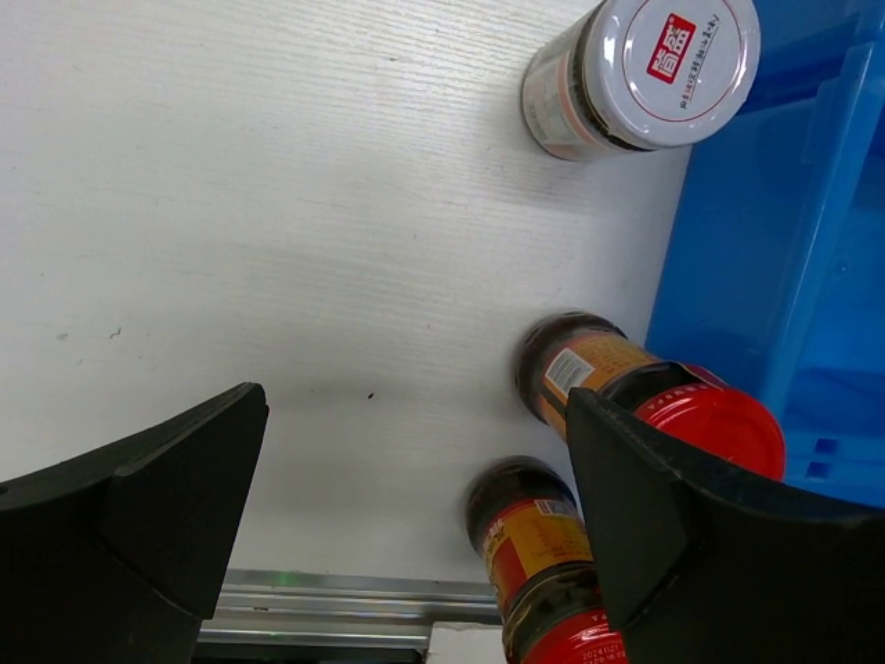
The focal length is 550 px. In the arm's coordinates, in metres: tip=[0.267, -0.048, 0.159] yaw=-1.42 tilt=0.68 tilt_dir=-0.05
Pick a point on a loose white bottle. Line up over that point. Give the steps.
Loose white bottle: at (639, 71)
Going straight down, the gripper lands at: (380, 307)
Offset right in the picture ≈ 0.086 m
Offset up in the picture ≈ 0.098 m
Picture right, in the arm's axes = (cos(yaw), sin(yaw)) = (cos(-1.42), sin(-1.42)) = (0.150, -0.989)
Picture up, in the arm's axes = (-sin(yaw), cos(yaw)) = (0.989, 0.150)
Move = offset right * picture right + offset up * picture up = 0.086 * (0.150, -0.989) + 0.098 * (0.989, 0.150) = (0.110, -0.070) m
Target = tip + move = (0.267, -0.048) + (0.110, -0.070) = (0.377, -0.118) m
Length of the move = sqrt(0.110^2 + (-0.070)^2) = 0.130 m
Lined up to begin with (within 0.02 m)? 0.130 >= 0.02, so no
